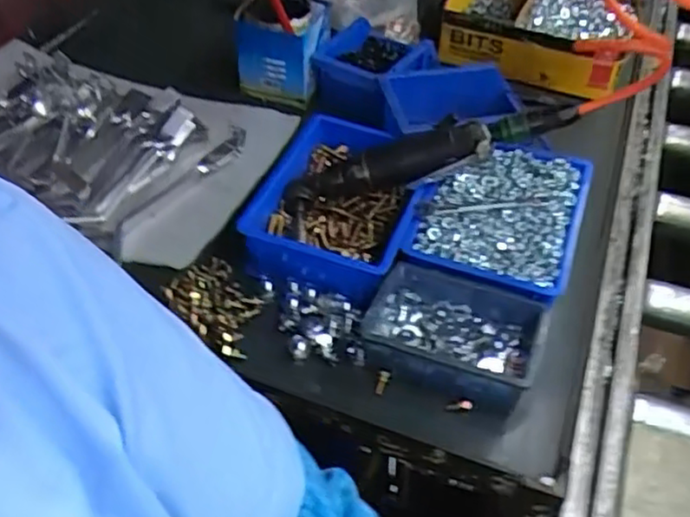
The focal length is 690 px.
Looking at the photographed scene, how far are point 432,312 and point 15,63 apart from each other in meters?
0.634

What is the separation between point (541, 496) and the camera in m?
0.532

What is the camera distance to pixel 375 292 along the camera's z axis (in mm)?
612

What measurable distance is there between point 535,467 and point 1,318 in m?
0.443

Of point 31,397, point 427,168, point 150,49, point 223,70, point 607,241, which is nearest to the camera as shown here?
point 31,397

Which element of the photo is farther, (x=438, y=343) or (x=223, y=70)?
(x=223, y=70)

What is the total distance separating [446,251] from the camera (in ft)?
2.075

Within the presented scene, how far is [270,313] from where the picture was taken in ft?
2.094

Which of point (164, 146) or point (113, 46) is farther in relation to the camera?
point (113, 46)

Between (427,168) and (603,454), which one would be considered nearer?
(603,454)

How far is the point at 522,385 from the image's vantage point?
53.7 cm

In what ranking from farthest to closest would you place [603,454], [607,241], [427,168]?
[607,241] → [427,168] → [603,454]

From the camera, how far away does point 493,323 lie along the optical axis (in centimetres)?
62.3

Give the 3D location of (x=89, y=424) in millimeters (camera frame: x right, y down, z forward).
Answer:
(-84, 54, 225)

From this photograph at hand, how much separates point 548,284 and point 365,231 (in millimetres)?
191

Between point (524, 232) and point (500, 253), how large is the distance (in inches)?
1.45

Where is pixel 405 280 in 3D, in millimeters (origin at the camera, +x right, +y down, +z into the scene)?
(55, 20, 632)

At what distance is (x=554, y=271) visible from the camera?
24.06 inches

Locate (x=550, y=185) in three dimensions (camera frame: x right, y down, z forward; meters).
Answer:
(0.206, -0.074, 0.692)

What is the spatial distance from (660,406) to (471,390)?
0.188 metres

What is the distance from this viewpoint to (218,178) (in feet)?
2.525

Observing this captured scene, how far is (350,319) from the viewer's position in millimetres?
624

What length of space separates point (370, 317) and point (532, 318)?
0.474ft
